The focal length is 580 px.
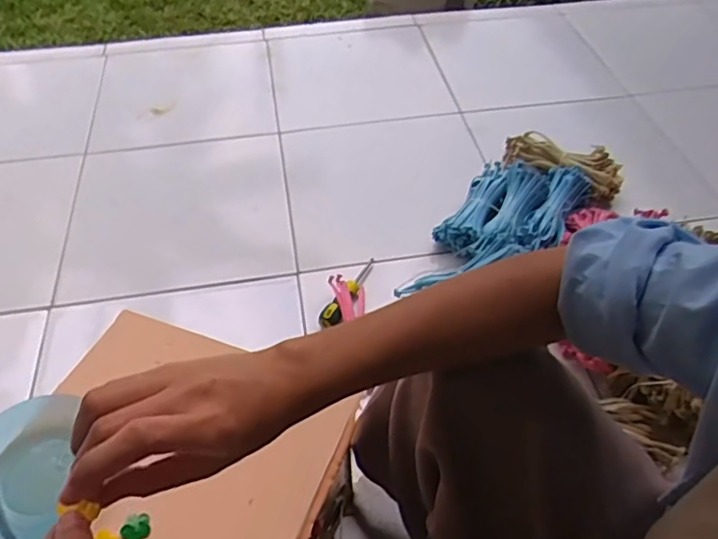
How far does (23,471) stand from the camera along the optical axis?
0.493m

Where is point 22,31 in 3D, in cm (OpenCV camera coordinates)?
(-107.3, -75.9, 185.6)

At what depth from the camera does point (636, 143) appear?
132.1cm

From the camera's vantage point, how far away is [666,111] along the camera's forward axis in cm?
125.4

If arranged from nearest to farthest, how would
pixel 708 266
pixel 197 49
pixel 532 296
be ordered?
pixel 708 266 < pixel 532 296 < pixel 197 49

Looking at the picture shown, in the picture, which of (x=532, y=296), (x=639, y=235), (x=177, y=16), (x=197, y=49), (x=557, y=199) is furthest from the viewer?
(x=177, y=16)

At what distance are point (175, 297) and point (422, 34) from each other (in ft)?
3.001

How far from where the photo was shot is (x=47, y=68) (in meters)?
1.349

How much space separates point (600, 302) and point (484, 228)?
2.054ft

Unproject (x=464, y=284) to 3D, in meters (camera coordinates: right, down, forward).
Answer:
(0.067, 0.010, 0.371)

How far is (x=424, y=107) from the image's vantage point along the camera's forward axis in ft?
4.967

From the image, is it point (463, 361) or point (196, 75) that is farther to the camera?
point (196, 75)

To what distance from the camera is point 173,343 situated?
587 mm

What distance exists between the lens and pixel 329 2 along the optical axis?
6.770 ft

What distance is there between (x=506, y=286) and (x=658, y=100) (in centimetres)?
107.5

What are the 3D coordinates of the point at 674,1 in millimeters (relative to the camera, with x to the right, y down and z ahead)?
(825, -701, 1523)

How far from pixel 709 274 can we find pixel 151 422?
27.0 cm

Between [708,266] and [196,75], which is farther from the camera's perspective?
[196,75]

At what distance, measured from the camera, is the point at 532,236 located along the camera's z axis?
92.1cm

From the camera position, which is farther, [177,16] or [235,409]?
[177,16]

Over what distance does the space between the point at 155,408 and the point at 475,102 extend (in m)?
1.599

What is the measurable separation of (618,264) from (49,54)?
1.451 meters

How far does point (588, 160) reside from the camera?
3.361 feet
